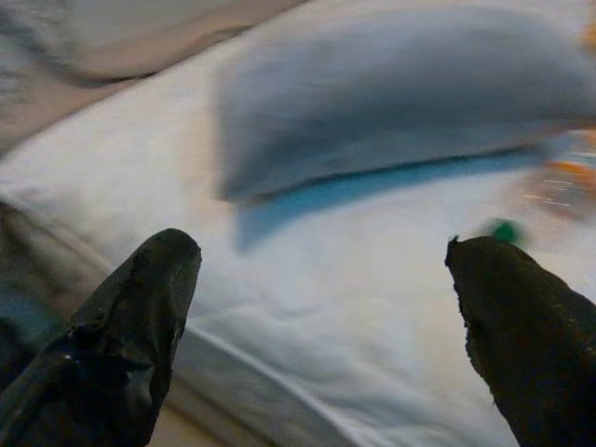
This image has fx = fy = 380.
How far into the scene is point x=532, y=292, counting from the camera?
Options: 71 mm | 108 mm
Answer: 71 mm
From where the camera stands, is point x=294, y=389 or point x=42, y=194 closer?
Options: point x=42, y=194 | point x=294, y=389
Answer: point x=294, y=389
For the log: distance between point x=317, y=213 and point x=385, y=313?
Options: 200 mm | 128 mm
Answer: 128 mm
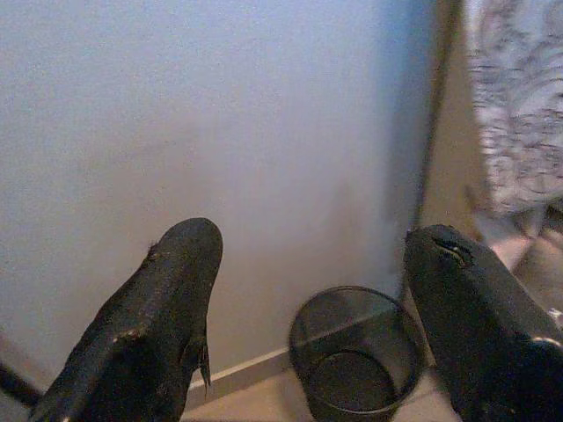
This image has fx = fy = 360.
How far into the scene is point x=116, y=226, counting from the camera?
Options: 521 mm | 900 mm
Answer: 521 mm
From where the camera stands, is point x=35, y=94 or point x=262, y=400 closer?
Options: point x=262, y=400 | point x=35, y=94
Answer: point x=35, y=94
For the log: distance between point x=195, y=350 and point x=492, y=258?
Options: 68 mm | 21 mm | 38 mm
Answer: 68 mm
